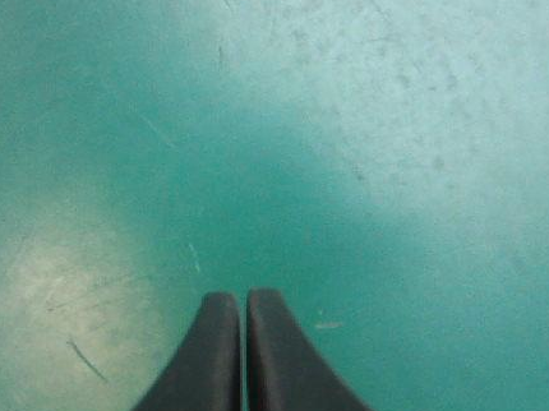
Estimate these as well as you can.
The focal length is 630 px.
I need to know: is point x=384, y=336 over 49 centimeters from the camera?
No.
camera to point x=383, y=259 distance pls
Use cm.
Point x=383, y=259 sits about 21.4 centimeters away.
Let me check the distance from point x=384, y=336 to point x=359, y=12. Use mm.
That's roughly 108 millimeters.
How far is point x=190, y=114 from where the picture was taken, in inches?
I'd say 8.3 inches.
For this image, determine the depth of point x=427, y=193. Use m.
The camera is 0.211 meters from point x=427, y=193.
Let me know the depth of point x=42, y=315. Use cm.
Somewhere near 22.1 centimeters.
